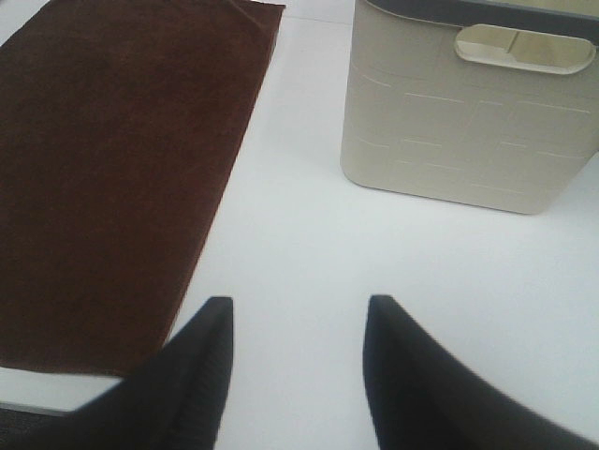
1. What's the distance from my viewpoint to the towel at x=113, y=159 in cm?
Somewhere near 47.9 centimeters.
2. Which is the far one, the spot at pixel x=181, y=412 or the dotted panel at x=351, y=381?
The camera can't see the dotted panel from here.
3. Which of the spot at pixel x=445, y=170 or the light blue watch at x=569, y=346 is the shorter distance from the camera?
This photo doesn't show any light blue watch.
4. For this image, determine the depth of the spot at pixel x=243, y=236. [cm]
About 43.1 centimeters.
